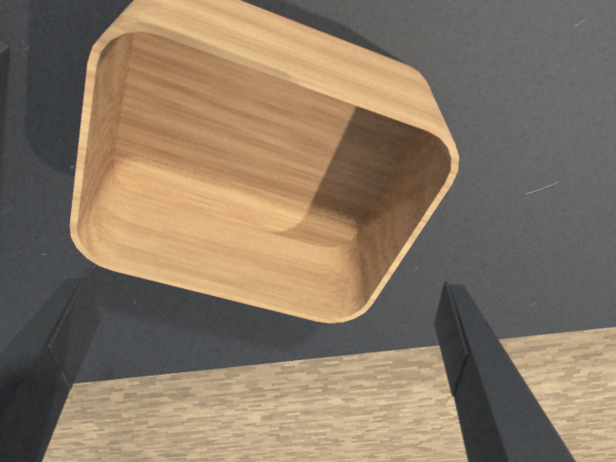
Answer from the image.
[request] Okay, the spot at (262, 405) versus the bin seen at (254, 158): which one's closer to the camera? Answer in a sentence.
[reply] The nearer to the camera, of the spot at (262, 405) and the bin seen at (254, 158), is the bin seen at (254, 158).
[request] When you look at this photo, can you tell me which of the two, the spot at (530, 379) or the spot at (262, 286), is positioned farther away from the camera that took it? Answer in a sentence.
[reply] In this photo, of the spot at (530, 379) and the spot at (262, 286), the more distant one is the spot at (530, 379).
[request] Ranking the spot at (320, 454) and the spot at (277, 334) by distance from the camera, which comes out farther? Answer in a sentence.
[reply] In this photo, of the spot at (320, 454) and the spot at (277, 334), the more distant one is the spot at (320, 454).
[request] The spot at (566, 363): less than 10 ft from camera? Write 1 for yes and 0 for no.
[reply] 1
